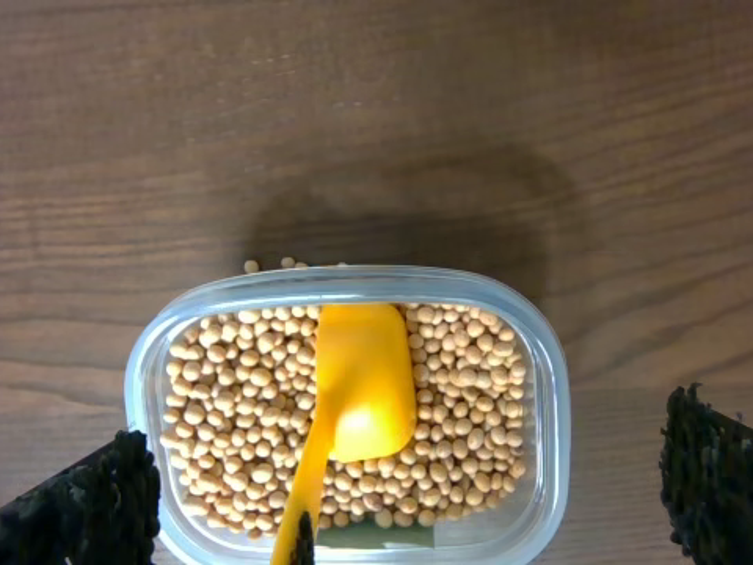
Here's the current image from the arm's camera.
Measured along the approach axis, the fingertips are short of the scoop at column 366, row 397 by 7.5 cm.
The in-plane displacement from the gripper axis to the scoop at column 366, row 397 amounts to 0.9 cm left and 4.1 cm down.
